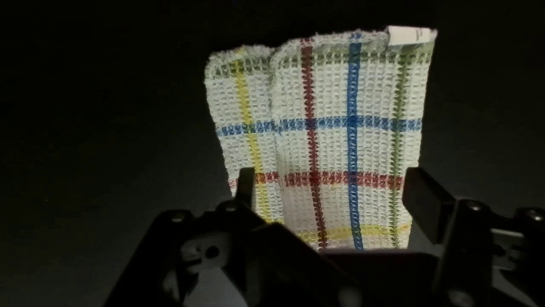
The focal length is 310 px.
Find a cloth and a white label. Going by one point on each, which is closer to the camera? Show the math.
Cloth: at (316, 99), depth ≈ 21.5 cm
White label: at (405, 35), depth ≈ 19.0 cm
Depths: 19.0 < 21.5
Answer: white label
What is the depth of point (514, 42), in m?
0.196
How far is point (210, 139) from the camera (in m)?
0.235
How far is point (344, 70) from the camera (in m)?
0.205
